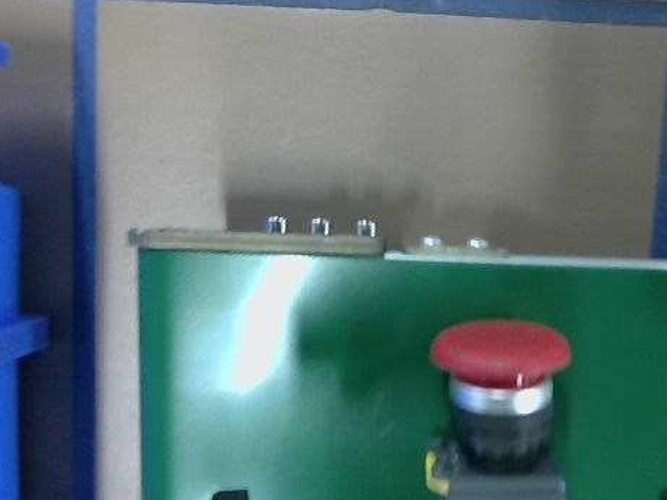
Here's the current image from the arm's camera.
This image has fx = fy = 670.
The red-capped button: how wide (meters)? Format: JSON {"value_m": 0.021}
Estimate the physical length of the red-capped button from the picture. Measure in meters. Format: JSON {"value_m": 0.043}
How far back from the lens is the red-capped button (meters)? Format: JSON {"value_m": 0.204}
